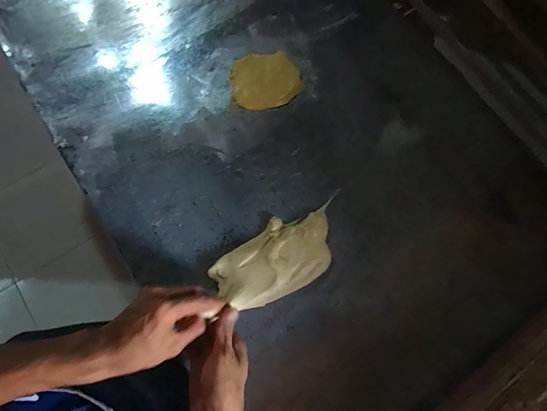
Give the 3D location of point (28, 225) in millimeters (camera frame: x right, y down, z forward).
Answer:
(-1159, 96, 1553)

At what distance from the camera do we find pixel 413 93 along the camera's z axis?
567mm

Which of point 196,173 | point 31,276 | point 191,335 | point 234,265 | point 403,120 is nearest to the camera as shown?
point 191,335

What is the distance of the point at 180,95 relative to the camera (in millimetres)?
541

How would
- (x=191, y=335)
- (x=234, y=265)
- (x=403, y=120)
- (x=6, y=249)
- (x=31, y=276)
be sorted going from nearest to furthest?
1. (x=191, y=335)
2. (x=234, y=265)
3. (x=403, y=120)
4. (x=31, y=276)
5. (x=6, y=249)

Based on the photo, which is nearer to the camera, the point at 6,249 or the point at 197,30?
the point at 197,30

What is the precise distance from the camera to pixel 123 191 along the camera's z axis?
1.599 feet

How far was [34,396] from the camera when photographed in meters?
0.357

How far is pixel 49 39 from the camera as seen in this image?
56.4 centimetres

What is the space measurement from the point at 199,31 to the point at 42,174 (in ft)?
4.192

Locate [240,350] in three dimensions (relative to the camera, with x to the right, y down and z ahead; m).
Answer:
(-0.038, 0.167, 0.380)

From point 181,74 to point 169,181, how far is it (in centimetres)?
19.5

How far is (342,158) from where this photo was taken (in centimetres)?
52.4

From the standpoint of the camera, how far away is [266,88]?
0.542 meters

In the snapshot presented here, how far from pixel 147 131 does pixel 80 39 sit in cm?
22.3

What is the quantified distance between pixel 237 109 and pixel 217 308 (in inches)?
12.32

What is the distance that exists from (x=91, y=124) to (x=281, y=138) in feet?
0.989

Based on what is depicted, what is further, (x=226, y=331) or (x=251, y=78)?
(x=251, y=78)

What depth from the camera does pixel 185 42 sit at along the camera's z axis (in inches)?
22.63

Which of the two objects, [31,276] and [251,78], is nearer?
[251,78]

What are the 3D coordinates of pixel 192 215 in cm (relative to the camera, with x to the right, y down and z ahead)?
(-12.1, 1.4, 48.8)

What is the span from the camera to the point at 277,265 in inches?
17.74

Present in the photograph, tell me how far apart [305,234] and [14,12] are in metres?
0.638
